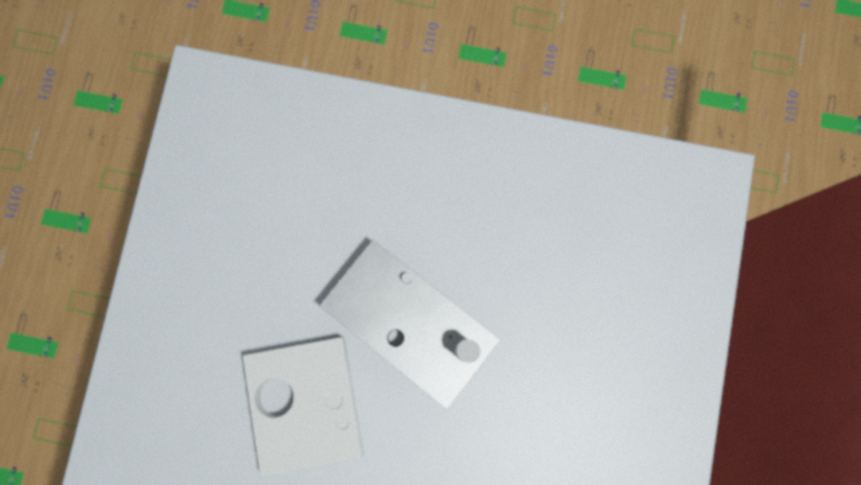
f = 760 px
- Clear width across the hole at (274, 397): 4.4 centimeters
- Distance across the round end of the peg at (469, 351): 2.4 centimeters
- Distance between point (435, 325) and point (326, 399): 14.7 centimeters
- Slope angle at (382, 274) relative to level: 0 deg
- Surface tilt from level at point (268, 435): 0 deg
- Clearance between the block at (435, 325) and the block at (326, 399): 1.1 centimeters
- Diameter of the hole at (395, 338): 2.1 centimeters
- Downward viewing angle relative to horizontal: 82 deg
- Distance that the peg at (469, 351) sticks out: 6.8 centimeters
